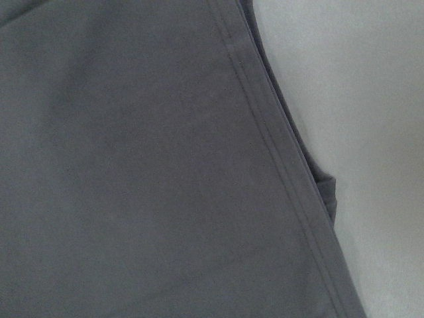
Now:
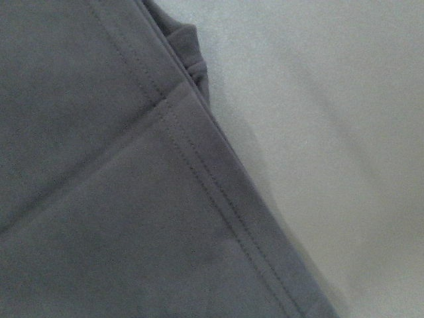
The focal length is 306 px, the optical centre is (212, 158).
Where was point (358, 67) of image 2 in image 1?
out of view
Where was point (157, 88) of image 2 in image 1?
[304, 209]
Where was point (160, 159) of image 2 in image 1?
[297, 252]
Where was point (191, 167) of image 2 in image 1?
[315, 261]
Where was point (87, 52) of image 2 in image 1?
[263, 178]
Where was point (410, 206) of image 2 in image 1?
out of view
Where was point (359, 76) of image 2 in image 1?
out of view
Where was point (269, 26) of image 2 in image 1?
[384, 182]
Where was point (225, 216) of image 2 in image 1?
[330, 294]
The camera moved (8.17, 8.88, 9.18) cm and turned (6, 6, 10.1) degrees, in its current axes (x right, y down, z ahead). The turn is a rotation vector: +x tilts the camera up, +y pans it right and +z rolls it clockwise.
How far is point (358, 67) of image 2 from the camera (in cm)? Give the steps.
Match in image 1: out of view, so can't triangulate
Depth by eye ≈ 15.3 cm
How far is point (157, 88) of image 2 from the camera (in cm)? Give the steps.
Match in image 1: (304, 209)
Lens distortion: small
Without the rotation = (304, 209) rotated by (-6, -6, -10.1) degrees = (282, 226)
Shift in y = 226 - 88 = 138 px
Pixels from centre = 226 - 158 = 68 px
Depth = (focal length · move down - pixels from centre · move ahead) / shift = (306 · 8.88 - 68 · 9.18) / 138 = (2717.28 - 624.24) / 138 = 2093.04 / 138 = 15.2 cm
